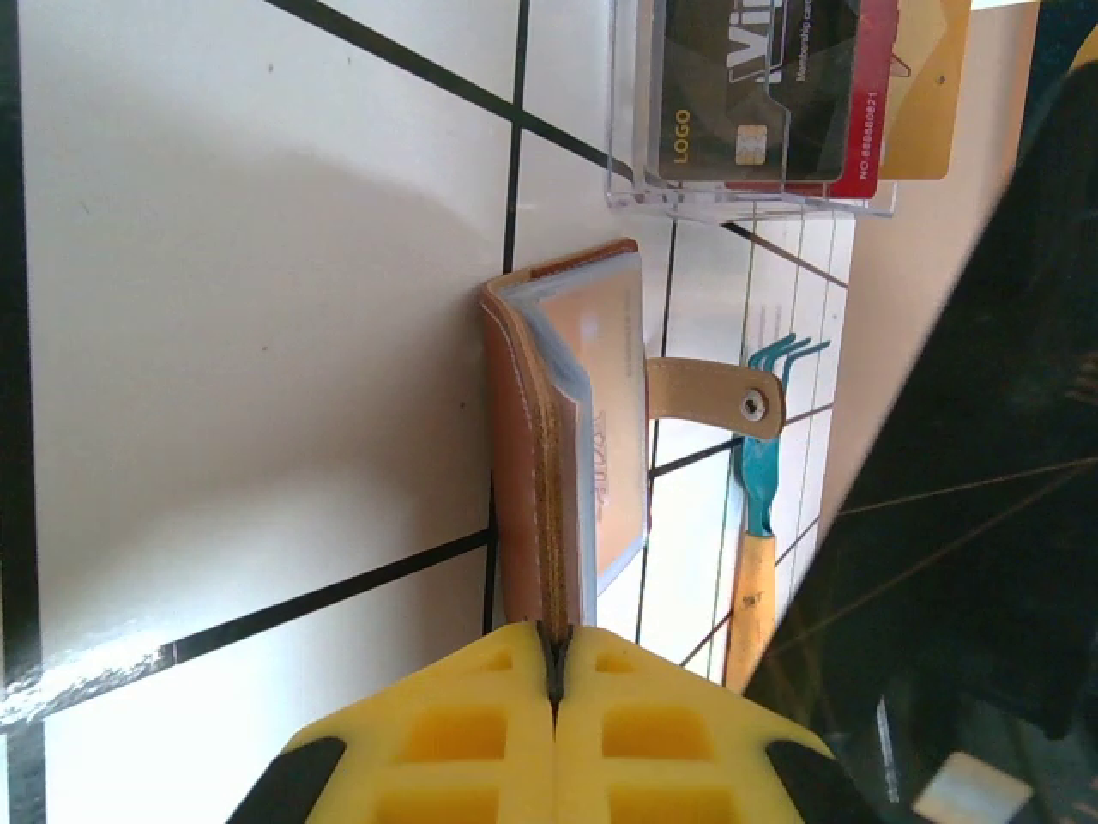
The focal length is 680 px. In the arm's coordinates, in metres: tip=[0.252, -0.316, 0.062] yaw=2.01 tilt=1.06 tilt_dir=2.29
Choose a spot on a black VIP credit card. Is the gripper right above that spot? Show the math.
Black VIP credit card: at (752, 81)
Going straight down, the gripper lands at: (298, 577)
Error right in the picture ≈ 0.141 m
Error up in the picture ≈ 0.107 m
Picture right, in the arm's axes = (cos(yaw), sin(yaw)) = (cos(2.01), sin(2.01)) = (-0.425, 0.905)
Picture up, in the arm's axes = (-sin(yaw), cos(yaw)) = (-0.905, -0.425)
Move = error right × picture right + error up × picture up = 0.141 × (-0.425, 0.905) + 0.107 × (-0.905, -0.425) = (-0.157, 0.082) m
New position = tip + move = (0.252, -0.316) + (-0.157, 0.082) = (0.095, -0.234) m
Distance to move = √((-0.157)² + 0.082²) = 0.177 m
Lined up (within 0.02 m)? 0.177 ≥ 0.02, so no
